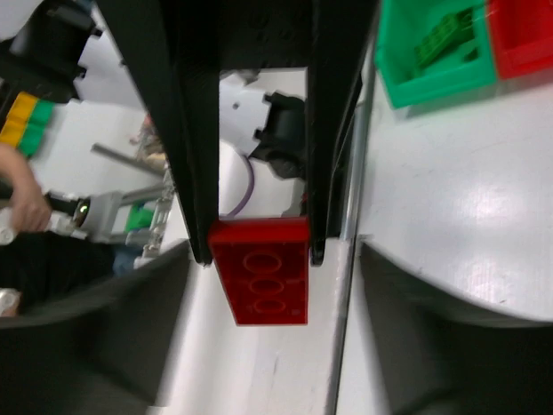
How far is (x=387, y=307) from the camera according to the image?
0.096 m

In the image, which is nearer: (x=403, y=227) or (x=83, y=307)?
(x=83, y=307)

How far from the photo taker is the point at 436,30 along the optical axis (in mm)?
425

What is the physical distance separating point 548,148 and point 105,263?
39.05 inches

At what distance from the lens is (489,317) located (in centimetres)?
6.6

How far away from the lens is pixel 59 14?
0.317m

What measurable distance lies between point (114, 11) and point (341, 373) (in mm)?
417

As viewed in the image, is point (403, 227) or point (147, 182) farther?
point (147, 182)

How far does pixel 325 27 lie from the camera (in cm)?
7.9

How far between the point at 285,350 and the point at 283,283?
0.383 metres

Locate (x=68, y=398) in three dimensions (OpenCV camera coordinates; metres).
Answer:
(-0.040, 0.037, 0.068)

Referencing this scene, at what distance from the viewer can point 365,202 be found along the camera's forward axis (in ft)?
1.495

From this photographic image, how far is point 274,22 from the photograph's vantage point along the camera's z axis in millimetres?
115

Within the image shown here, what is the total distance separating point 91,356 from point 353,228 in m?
0.406

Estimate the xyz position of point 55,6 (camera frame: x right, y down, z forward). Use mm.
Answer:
(-199, -181, 315)

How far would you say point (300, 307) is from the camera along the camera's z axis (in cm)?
13.3

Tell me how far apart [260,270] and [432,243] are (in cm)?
31.6

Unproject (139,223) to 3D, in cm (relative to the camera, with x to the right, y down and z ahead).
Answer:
(-35.7, 4.2, 91.7)

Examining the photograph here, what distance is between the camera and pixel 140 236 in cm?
85.4

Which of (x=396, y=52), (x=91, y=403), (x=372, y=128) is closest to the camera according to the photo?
(x=91, y=403)

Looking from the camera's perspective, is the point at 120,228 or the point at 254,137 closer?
the point at 254,137

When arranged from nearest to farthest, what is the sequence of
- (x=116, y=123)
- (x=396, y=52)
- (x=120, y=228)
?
(x=396, y=52)
(x=120, y=228)
(x=116, y=123)

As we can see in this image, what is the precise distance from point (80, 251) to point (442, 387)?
41.87 inches
